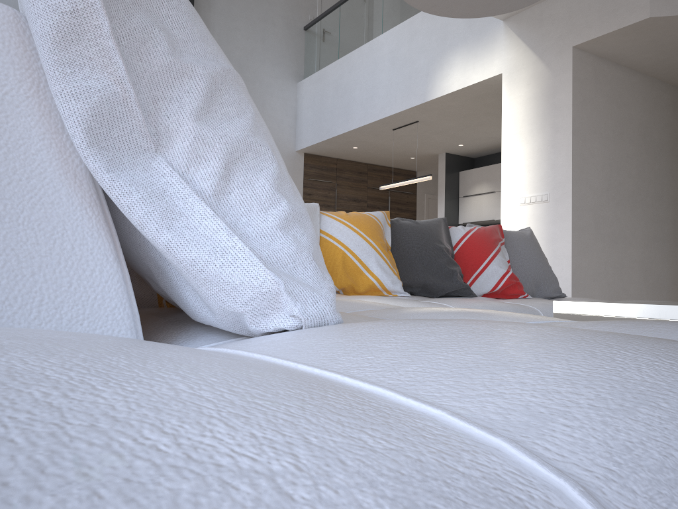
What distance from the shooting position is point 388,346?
0.38 meters

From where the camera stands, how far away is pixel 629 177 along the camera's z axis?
524 cm

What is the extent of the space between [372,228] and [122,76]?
2081 millimetres

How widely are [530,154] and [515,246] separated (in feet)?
7.50

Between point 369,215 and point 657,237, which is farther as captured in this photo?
point 657,237

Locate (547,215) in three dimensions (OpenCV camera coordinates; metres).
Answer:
(1.77, -0.33, 4.98)

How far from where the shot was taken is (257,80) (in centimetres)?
859

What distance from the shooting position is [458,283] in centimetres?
268

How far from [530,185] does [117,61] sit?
5.02 metres

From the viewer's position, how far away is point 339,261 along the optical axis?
2.43m

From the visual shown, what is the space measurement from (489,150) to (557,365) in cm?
860

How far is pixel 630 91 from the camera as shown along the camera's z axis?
5297 mm

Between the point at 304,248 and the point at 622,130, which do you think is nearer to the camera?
the point at 304,248

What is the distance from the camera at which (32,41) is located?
21.0 inches

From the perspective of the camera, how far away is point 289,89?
887cm

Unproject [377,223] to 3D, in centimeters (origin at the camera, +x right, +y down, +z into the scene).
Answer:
(17, -14, 263)

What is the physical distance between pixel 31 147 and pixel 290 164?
332 inches

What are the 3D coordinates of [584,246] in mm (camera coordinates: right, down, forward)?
(2028, -68, 4855)

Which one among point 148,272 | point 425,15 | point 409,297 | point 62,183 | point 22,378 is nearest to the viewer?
point 22,378

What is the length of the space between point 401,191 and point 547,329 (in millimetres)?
9638

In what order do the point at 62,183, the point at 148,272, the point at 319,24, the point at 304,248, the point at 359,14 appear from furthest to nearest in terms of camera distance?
the point at 319,24, the point at 359,14, the point at 148,272, the point at 304,248, the point at 62,183

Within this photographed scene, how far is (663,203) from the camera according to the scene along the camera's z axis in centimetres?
554
